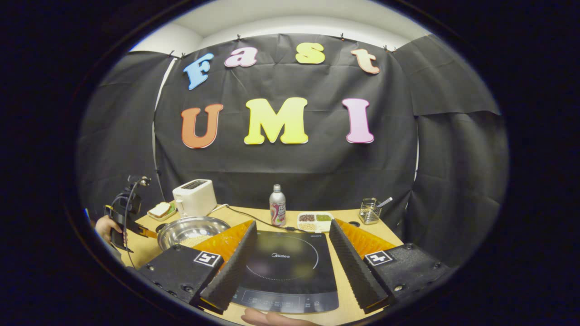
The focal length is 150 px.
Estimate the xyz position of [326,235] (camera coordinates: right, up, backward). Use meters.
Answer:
(0.134, -0.293, -0.489)

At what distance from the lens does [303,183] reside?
830 millimetres

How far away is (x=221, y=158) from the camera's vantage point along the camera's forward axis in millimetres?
797

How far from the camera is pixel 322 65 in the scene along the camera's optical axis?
74.0 centimetres

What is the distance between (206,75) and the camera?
0.71m

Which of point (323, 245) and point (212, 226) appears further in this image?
point (212, 226)

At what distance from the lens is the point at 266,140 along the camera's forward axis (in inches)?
32.04

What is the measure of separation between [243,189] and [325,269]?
695 millimetres

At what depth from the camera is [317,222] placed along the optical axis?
58.1 centimetres

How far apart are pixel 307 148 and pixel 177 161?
878 mm

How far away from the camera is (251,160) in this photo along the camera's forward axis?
0.81 metres

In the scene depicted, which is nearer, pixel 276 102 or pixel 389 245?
pixel 389 245

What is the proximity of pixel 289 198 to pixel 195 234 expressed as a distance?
0.57 metres

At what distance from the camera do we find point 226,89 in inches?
28.94

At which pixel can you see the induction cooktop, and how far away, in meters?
(285,267), 0.285 meters

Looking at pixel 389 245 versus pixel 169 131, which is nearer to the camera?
pixel 389 245

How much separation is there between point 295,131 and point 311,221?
548mm

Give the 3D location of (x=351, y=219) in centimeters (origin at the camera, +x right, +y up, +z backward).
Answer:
(27.9, -27.4, -59.7)
